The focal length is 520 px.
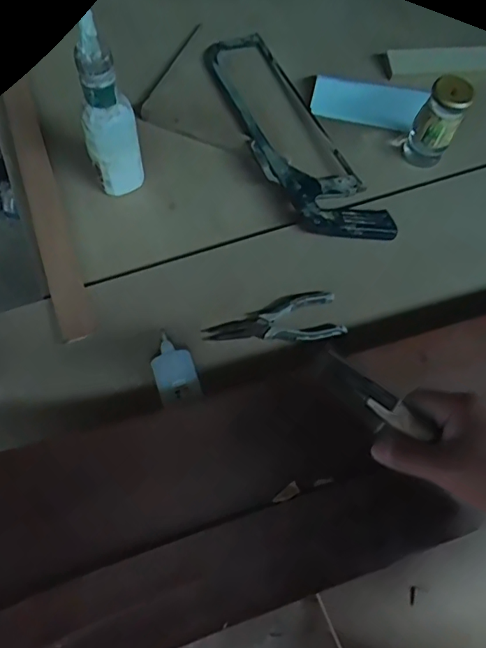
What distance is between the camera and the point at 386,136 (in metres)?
0.78

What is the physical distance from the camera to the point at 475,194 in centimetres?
82.0

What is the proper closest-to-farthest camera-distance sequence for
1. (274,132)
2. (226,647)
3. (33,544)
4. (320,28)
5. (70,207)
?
1. (33,544)
2. (226,647)
3. (70,207)
4. (274,132)
5. (320,28)

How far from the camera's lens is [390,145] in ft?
2.56

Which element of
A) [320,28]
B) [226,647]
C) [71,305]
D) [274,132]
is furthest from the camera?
[320,28]

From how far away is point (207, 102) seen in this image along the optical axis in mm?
778

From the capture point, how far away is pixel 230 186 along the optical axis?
0.73 metres

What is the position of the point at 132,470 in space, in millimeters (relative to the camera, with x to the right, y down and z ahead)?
(-119, 157, 552)

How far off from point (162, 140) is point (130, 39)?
8.05 inches

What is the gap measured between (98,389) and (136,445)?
7.9 centimetres

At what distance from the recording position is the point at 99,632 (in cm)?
44.7

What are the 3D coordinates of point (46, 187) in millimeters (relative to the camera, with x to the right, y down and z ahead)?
(-266, -185, 698)

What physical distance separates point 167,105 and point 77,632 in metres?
0.68

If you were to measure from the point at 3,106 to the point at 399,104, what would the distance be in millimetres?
571

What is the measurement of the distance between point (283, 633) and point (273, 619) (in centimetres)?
1.6

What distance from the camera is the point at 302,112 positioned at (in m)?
0.81

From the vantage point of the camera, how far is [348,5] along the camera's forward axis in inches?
35.78

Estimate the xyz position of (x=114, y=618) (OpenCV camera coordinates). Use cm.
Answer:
(-11.4, 26.1, 45.6)

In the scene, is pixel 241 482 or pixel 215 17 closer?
pixel 241 482

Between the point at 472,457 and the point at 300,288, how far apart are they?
41.8 centimetres

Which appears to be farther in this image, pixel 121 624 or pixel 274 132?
pixel 274 132

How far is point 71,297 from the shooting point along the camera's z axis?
0.63 m

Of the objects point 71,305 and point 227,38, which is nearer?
point 71,305
